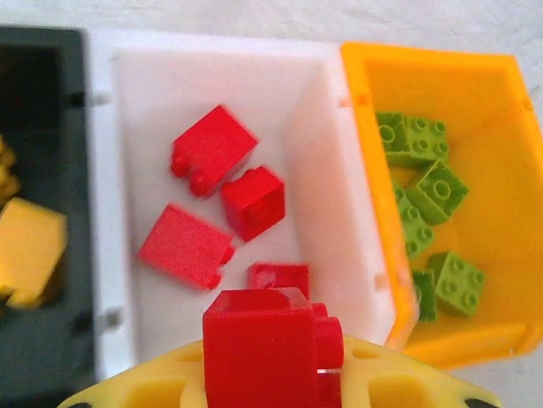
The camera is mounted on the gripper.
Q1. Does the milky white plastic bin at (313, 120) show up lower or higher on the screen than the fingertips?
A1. higher

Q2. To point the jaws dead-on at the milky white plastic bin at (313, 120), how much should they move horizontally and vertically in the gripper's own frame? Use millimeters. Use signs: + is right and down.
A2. 22, -23

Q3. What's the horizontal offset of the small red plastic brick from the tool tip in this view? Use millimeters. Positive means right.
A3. -2

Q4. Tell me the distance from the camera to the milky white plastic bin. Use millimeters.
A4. 213

